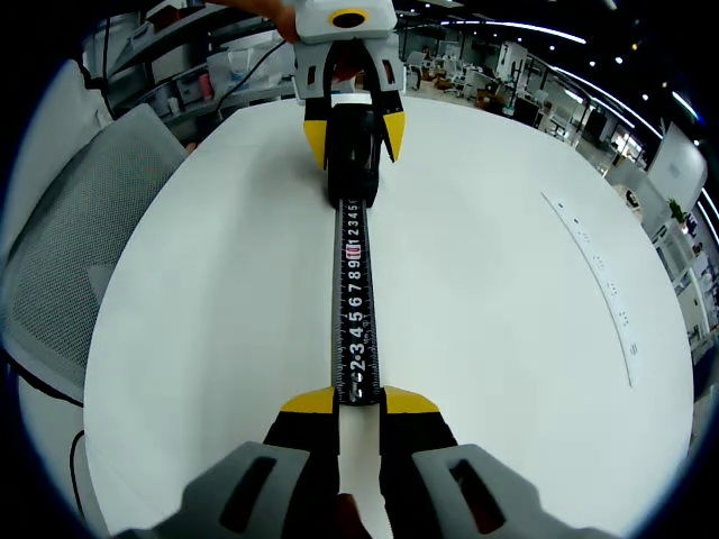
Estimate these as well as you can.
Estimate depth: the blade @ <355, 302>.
about 5.7 in
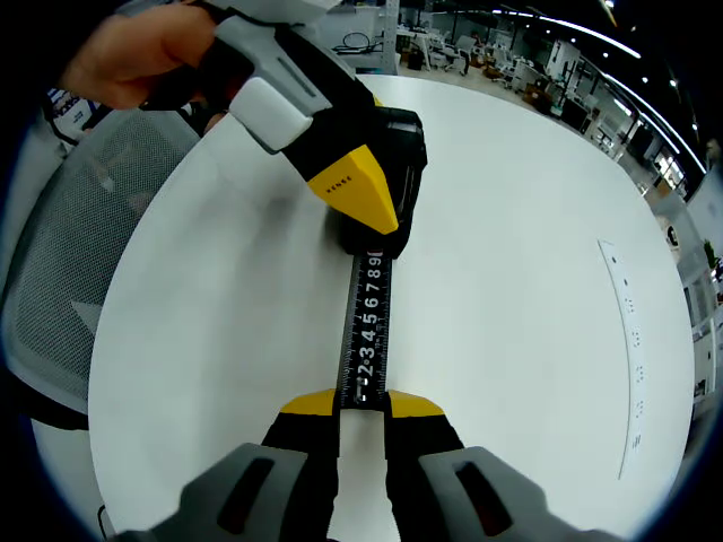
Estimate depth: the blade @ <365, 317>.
about 5.1 in
